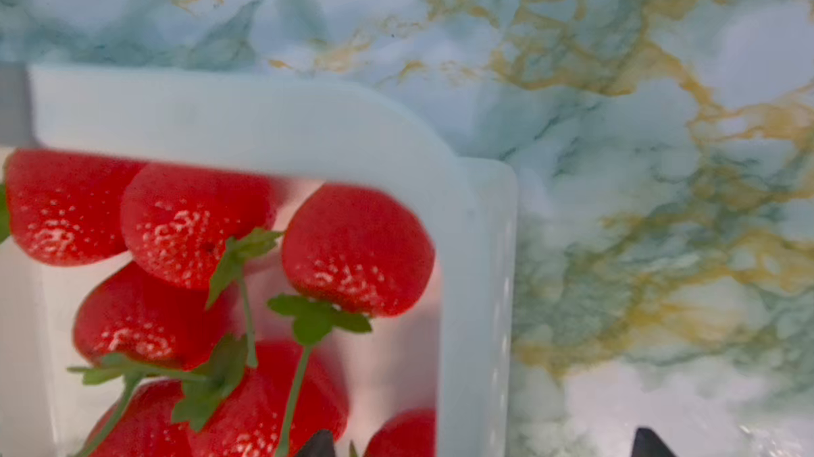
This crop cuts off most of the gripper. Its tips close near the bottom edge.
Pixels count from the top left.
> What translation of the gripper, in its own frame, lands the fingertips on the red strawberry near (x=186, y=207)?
Left 0.078 m, up 0.031 m, forward 0.044 m
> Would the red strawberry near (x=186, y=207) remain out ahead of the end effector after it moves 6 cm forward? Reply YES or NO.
NO
